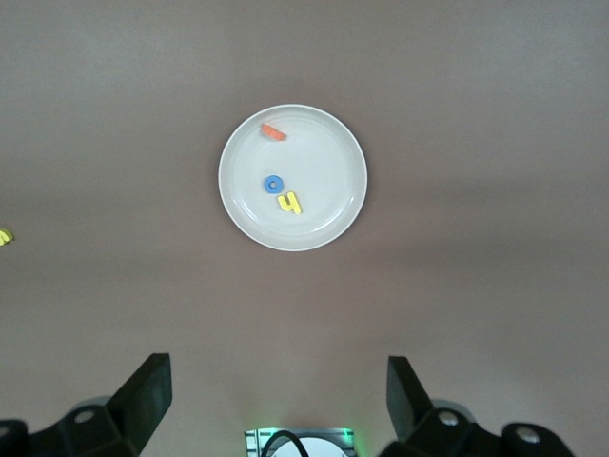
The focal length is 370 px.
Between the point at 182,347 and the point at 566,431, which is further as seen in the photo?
the point at 566,431

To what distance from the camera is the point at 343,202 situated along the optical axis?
20.17 inches

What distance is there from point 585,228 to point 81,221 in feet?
2.42

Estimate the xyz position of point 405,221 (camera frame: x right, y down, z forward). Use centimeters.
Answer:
(14.2, -1.2, 53.0)

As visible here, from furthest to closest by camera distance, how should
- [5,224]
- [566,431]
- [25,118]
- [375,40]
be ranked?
[566,431], [5,224], [25,118], [375,40]

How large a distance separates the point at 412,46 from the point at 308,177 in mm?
211

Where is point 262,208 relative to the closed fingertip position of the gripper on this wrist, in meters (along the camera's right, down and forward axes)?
(-0.052, -0.089, 0.358)

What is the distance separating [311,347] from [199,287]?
0.20 meters

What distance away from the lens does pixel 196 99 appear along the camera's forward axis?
48.1 centimetres

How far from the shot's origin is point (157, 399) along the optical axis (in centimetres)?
13.5

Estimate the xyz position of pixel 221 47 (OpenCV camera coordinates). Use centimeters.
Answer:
(-10.8, -23.0, 46.1)

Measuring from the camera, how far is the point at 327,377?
616 mm

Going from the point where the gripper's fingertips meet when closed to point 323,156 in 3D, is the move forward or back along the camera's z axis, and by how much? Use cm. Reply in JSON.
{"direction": "forward", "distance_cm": 33.4}

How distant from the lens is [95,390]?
2.066 ft

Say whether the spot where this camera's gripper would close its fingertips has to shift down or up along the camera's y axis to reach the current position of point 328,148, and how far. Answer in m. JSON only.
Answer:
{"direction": "up", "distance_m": 0.169}

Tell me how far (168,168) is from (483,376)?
0.60 metres

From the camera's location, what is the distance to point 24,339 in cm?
59.9

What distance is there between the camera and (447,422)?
102 mm

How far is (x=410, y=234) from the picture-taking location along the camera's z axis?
536mm

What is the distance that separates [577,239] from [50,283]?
2.620ft

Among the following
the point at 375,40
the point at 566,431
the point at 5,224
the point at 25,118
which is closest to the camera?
the point at 375,40

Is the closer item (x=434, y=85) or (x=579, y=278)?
(x=434, y=85)

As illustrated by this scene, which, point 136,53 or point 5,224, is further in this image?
point 5,224

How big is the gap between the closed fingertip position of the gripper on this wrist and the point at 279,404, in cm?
53.1

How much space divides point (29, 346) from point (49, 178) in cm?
29.5

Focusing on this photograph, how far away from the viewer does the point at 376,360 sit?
60.5 centimetres

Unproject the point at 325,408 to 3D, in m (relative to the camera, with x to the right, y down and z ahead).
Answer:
(0.033, 0.311, 0.637)
